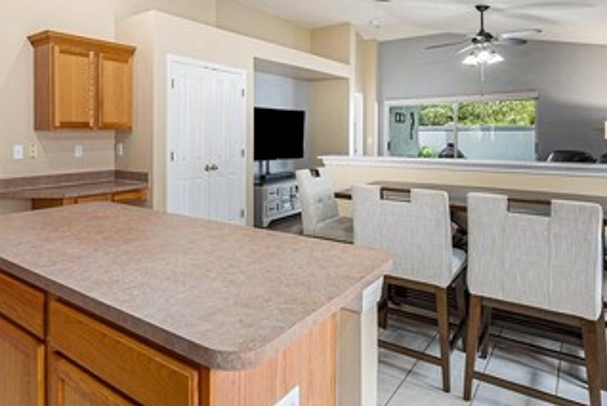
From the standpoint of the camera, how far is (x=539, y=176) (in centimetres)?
404

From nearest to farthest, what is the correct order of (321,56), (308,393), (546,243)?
(308,393)
(546,243)
(321,56)

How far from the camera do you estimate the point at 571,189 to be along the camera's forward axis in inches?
155

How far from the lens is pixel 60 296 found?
1.15 m

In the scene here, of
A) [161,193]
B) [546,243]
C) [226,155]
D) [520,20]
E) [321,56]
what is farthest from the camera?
[321,56]

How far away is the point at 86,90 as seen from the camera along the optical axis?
3592 mm

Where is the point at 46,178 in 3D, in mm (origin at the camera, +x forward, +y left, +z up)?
(3655, 2299, 208)

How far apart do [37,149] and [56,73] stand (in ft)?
2.37

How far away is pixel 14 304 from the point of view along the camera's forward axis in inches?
50.9

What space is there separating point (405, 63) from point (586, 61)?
8.50ft

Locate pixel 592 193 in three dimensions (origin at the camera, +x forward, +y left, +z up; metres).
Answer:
(3.85, -1.91, 0.12)

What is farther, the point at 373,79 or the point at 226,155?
the point at 373,79

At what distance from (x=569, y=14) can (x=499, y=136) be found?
3.16 meters

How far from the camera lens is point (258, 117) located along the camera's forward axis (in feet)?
21.0

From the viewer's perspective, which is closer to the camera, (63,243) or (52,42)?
(63,243)

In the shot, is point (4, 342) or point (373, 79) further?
point (373, 79)

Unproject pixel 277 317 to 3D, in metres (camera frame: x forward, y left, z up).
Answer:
(1.06, 0.07, -0.24)

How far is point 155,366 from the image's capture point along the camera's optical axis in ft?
3.19

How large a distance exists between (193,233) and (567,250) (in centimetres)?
165

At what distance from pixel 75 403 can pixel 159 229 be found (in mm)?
786

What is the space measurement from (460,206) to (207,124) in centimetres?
270

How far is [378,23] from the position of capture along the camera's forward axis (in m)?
7.71

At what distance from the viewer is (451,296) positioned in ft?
12.4
